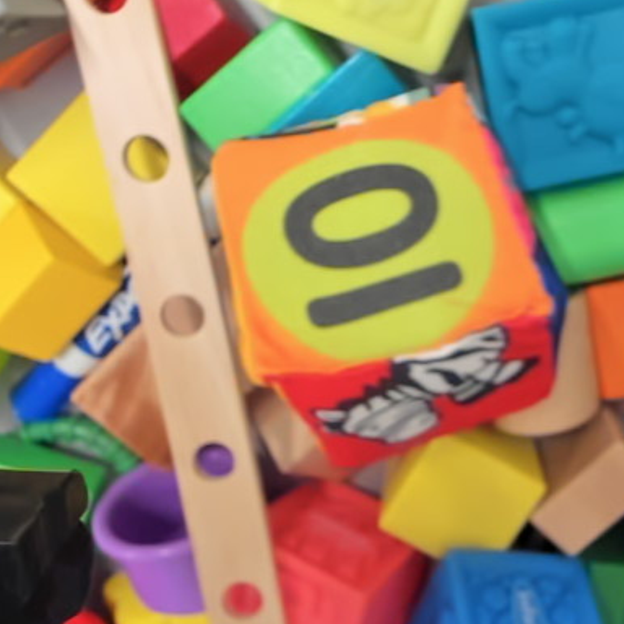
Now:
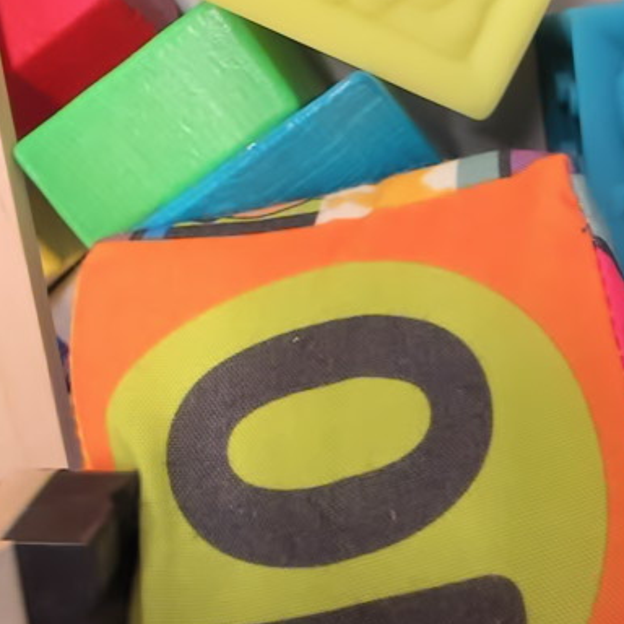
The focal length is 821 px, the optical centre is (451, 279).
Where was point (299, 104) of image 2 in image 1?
[333, 71]
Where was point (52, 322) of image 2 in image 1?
[201, 200]
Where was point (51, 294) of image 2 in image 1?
[199, 186]
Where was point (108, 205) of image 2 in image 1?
[230, 133]
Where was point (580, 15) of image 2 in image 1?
[478, 12]
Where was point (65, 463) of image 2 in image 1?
[212, 282]
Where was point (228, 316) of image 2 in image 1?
[309, 168]
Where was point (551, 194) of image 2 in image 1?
[456, 102]
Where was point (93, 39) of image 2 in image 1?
[215, 43]
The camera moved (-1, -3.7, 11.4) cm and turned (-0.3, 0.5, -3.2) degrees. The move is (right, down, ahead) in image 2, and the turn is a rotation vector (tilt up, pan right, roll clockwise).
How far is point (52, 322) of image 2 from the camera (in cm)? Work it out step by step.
Match in image 1: (201, 200)
Lens distortion: small
With the camera's turn undone = (201, 200) rotated by (0.3, -0.5, 3.2) degrees = (198, 181)
Parallax in x = 198 - 52 = 146 px
Pixels from centre = 198 - 451 = -253 px
Depth = (focal length * move right - pixels from centre * move ahead) / parallax = (821 * (-1) - (-253) * 11.4) / 146 = (-821 - (-2884.2)) / 146 = 2063.2 / 146 = 14.1 cm
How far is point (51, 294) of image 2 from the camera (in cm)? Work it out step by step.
Match in image 1: (199, 186)
Lens distortion: small
With the camera's turn undone = (199, 186) rotated by (0.3, -0.5, 3.2) degrees = (197, 167)
Parallax in x = 197 - 51 = 146 px
Pixels from centre = 197 - 451 = -254 px
Depth = (focal length * move right - pixels from centre * move ahead) / parallax = (821 * (-1) - (-254) * 11.4) / 146 = (-821 - (-2895.6)) / 146 = 2074.6 / 146 = 14.2 cm
